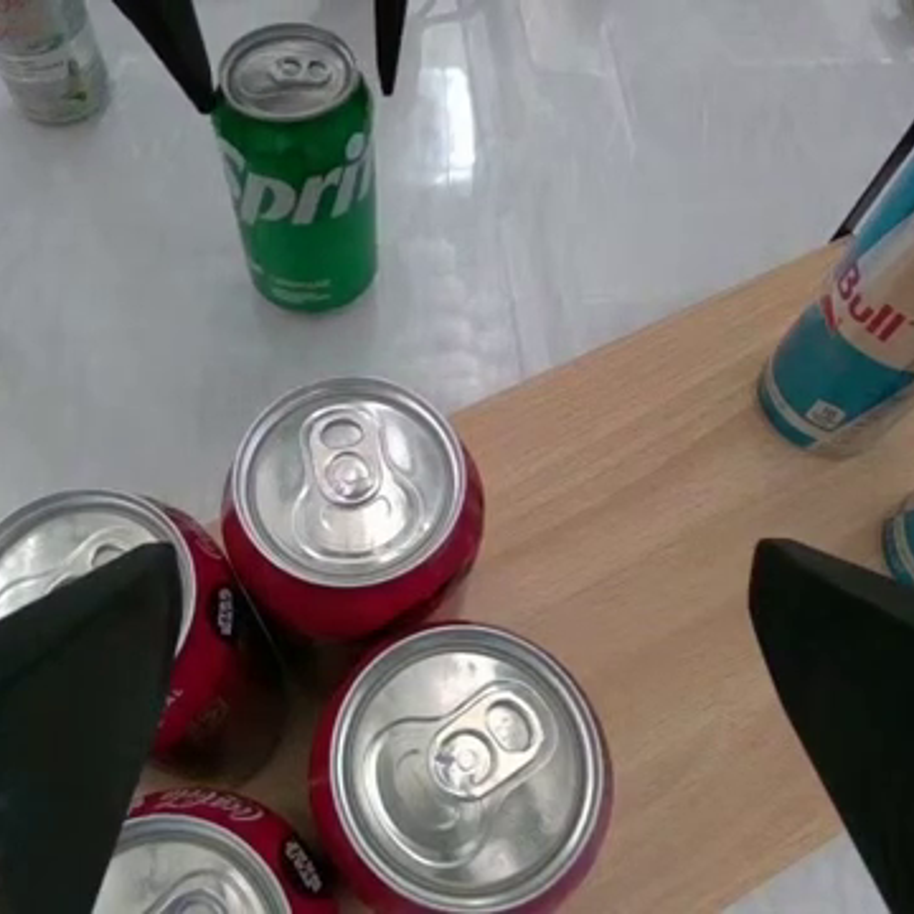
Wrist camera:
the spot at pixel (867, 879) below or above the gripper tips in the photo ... below
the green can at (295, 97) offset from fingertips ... left by 1.9 inches, up by 2.9 inches, forward by 9.4 inches
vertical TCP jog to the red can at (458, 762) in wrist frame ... down by 2.5 inches
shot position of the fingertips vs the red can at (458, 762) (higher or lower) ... higher
